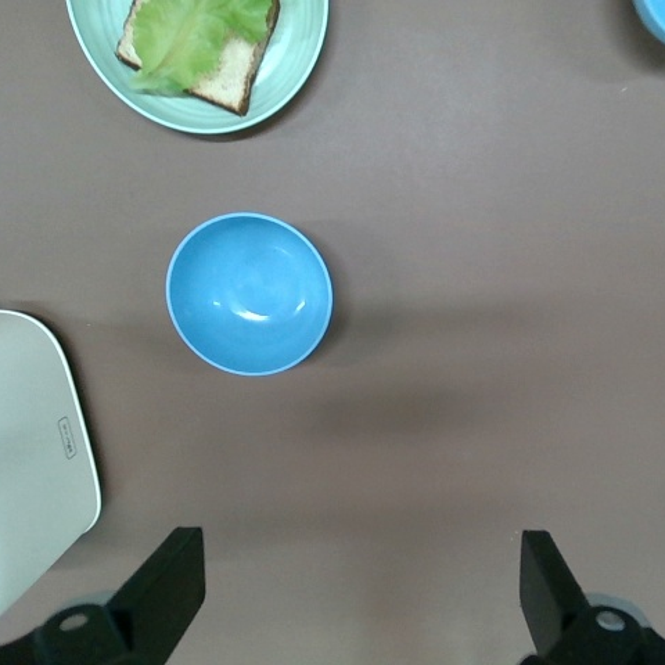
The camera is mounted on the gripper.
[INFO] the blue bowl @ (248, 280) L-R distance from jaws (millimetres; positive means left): 122
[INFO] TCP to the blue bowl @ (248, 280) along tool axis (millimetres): 315
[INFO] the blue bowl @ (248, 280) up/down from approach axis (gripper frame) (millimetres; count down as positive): -86
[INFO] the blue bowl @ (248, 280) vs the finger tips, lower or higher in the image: higher
